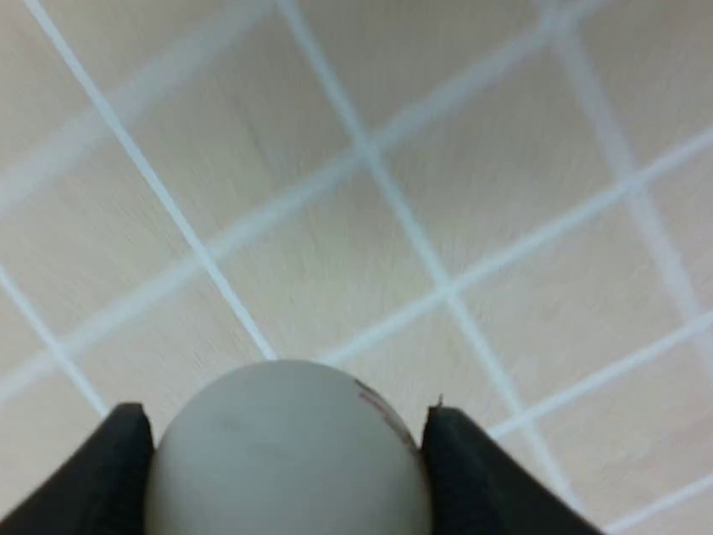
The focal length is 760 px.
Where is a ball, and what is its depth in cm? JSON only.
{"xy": [288, 487], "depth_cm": 8.8}
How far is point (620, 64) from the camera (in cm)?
15.9
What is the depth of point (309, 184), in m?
0.17
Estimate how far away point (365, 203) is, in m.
0.17
